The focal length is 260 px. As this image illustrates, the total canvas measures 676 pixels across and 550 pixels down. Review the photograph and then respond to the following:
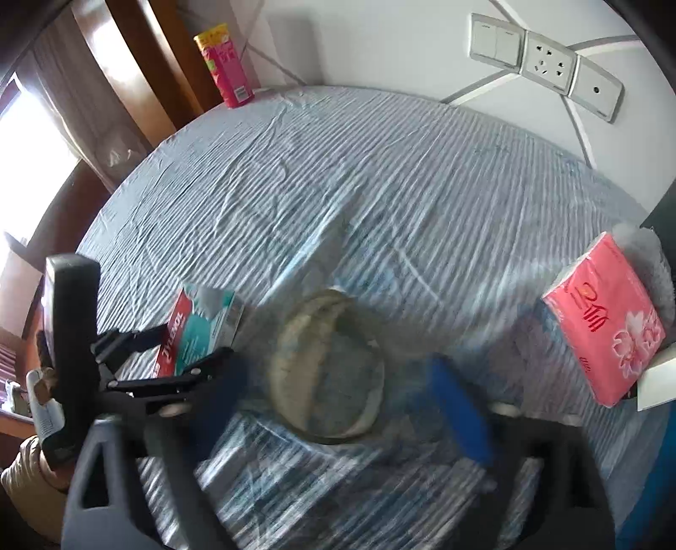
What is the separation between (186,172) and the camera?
1.086 feet

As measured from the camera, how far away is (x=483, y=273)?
0.19m

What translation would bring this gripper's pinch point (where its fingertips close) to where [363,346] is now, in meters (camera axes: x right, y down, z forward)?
(0.018, 0.008, 0.056)

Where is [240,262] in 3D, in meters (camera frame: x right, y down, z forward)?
(-0.093, -0.022, 0.235)

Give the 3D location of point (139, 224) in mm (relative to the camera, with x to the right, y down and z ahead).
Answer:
(-304, -93, 305)

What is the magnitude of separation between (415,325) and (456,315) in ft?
0.11

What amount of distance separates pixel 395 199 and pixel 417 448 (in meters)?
0.21

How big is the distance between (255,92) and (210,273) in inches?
17.91

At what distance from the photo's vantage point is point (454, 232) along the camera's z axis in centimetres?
21.2

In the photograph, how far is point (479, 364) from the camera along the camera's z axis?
16.4 cm

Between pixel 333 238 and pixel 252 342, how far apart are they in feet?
0.37

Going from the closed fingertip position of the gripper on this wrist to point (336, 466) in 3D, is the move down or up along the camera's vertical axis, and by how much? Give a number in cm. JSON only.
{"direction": "down", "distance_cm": 9.0}

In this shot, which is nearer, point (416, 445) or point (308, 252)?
point (416, 445)

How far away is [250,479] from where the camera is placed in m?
0.15

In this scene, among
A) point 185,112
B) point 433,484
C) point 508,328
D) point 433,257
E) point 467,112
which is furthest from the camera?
point 185,112

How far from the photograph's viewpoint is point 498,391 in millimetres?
153

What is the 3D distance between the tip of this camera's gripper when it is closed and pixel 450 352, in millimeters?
92

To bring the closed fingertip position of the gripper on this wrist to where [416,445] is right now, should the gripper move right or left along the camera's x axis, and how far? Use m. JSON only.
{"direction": "right", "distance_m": 0.053}

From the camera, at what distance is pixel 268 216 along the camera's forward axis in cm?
25.4

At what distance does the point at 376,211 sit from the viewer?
23.3 cm

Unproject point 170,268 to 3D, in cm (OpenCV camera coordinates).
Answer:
(-18.9, -1.9, 25.1)

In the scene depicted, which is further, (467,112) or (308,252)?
(467,112)

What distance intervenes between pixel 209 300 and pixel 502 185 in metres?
0.31

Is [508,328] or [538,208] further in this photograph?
[538,208]

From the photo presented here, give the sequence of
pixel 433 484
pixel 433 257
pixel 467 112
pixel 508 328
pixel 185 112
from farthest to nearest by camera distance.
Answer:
pixel 185 112
pixel 467 112
pixel 433 257
pixel 508 328
pixel 433 484

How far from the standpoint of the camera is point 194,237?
26.2 centimetres

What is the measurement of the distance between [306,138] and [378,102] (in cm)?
13.9
